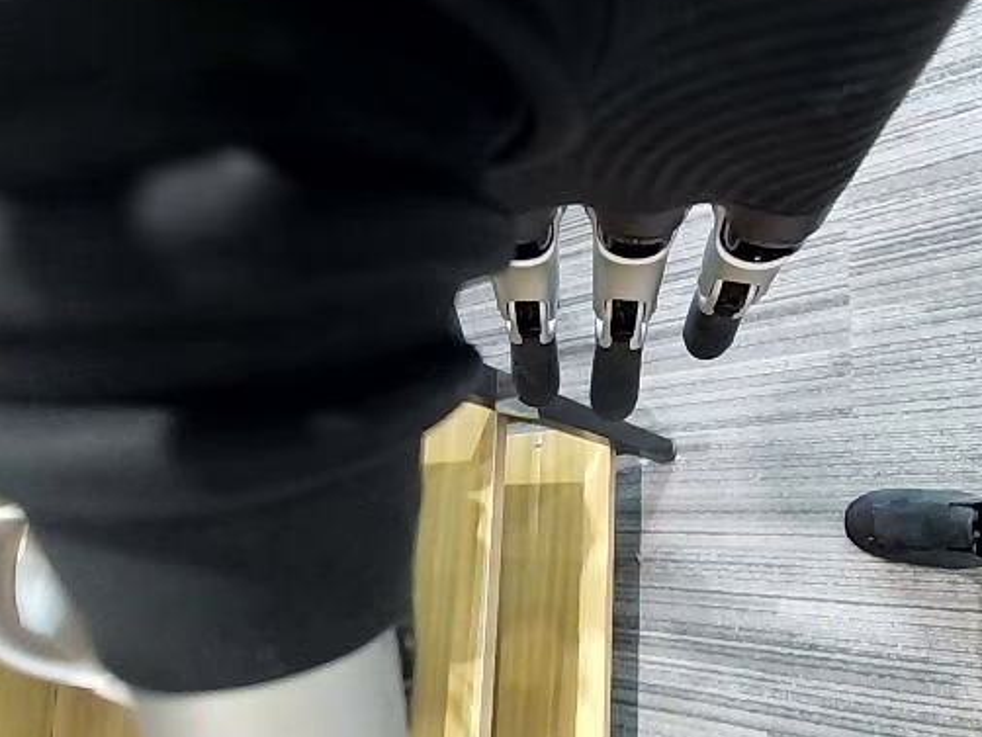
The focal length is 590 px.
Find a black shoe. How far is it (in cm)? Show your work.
Location: (916, 526)
Edge pixels: (922, 489), (922, 563)
Apparent size = 563 − 489 = 74 px
Physical size ≈ 6.3 cm
Distance from the camera = focal length × physical size ÷ apparent size = 590 × 6.3 ÷ 74 = 50.2 cm
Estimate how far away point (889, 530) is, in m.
0.51
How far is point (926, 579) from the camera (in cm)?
51.0
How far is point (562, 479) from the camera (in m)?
0.59
